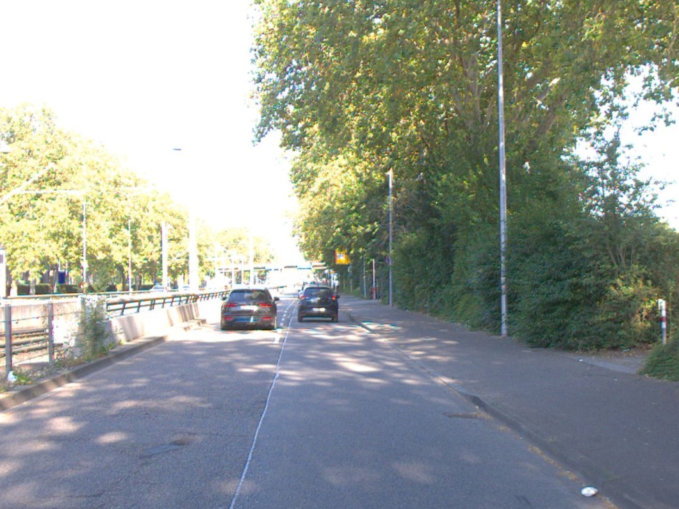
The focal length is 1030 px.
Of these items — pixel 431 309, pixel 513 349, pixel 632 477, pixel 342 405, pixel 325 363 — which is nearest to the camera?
pixel 632 477

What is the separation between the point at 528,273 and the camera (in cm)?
2156

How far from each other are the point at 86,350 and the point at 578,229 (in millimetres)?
9786

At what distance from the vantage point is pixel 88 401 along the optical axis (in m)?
13.9

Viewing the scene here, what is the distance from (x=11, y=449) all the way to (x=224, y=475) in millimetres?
2408

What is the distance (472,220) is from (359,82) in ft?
40.2

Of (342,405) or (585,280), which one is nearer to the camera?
(342,405)

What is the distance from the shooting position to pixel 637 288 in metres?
19.6

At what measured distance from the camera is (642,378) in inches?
591

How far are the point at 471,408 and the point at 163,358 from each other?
9648 millimetres

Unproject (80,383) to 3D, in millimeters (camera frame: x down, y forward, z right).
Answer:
(1936, 16327, -4099)

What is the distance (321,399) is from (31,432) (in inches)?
179

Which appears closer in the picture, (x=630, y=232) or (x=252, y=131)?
(x=630, y=232)

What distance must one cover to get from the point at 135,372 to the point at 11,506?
11.3 metres

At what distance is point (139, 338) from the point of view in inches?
1044

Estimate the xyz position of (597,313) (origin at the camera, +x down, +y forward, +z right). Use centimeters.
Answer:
(110, 2008, 501)

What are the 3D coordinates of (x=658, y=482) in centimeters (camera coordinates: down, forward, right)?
(160, 759, 236)

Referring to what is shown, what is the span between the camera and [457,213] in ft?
103

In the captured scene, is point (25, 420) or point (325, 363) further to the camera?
point (325, 363)

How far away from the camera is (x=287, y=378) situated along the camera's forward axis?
57.5 feet

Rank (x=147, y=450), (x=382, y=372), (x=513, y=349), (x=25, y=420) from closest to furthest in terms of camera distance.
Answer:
1. (x=147, y=450)
2. (x=25, y=420)
3. (x=382, y=372)
4. (x=513, y=349)

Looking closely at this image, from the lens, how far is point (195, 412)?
12734 mm

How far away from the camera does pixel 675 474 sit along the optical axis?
7.82m
